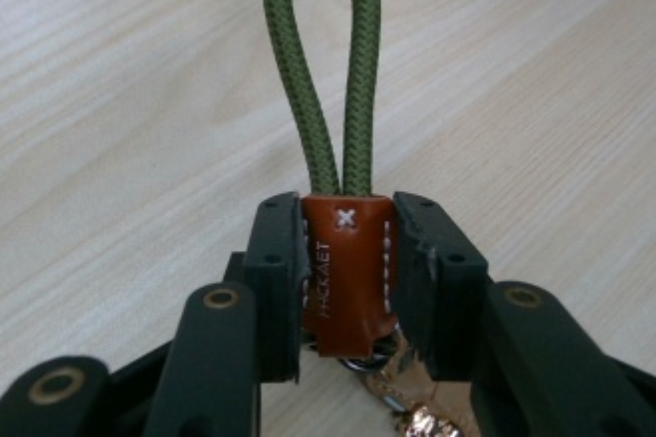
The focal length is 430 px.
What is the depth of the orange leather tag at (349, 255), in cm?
8.9
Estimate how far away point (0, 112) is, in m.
0.150
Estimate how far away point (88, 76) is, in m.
0.158
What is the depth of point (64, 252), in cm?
13.7
